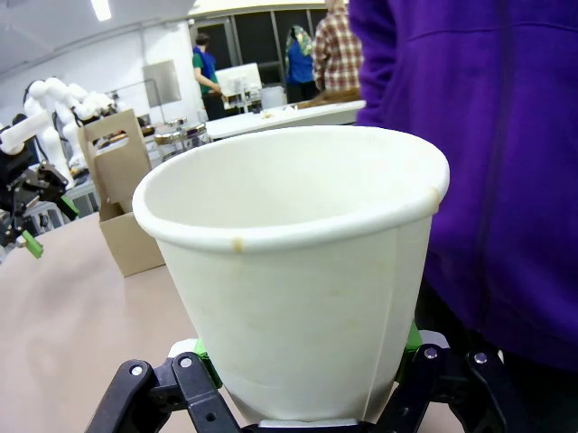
- measured distance the spot at pixel (33, 273) to the spot at pixel (327, 47) (inches): 88.4
- which farther the spot at pixel (15, 198) vs the spot at pixel (44, 291): spot at pixel (44, 291)
- camera range to the spot at pixel (122, 46) (inches): 198.6
- Distance (the spot at pixel (15, 198), the spot at pixel (122, 46)) (inches): 252.3
